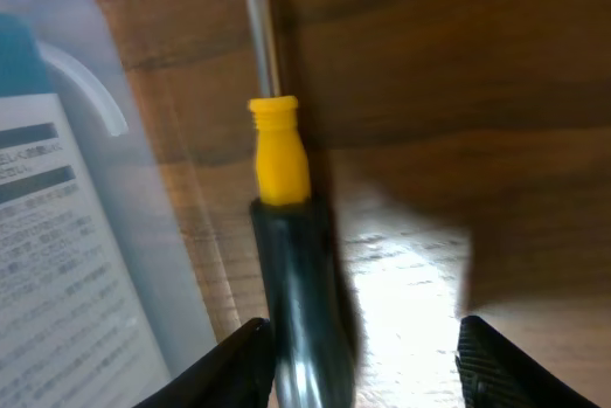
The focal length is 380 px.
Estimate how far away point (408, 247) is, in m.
0.10
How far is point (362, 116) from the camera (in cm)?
8.9
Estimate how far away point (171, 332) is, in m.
0.13
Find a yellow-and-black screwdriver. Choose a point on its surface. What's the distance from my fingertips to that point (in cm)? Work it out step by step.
Where the fingertips would meet: pixel (359, 348), depth ≈ 9.5 cm
Yellow-and-black screwdriver: pixel (289, 212), depth ≈ 8.7 cm
Forward = object depth − fingertip depth = 8.7 − 9.5 = -0.8 cm
Right of the fingertips ≈ -1.6 cm
Down from the fingertips ≈ -3.4 cm
Straight-line distance = √(forward² + right² + down²) = √((-0.8)² + (-1.6)² + (-3.4)²) = 3.8 cm
